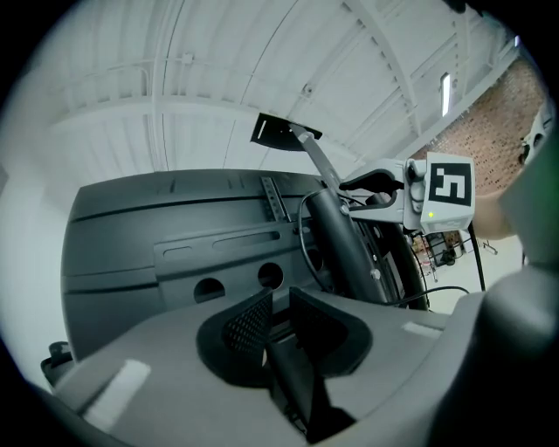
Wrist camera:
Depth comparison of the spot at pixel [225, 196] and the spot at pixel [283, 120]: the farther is the spot at pixel [283, 120].
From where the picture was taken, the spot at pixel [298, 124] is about 37 centimeters away.
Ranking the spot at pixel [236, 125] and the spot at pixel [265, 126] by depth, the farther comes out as the spot at pixel [236, 125].
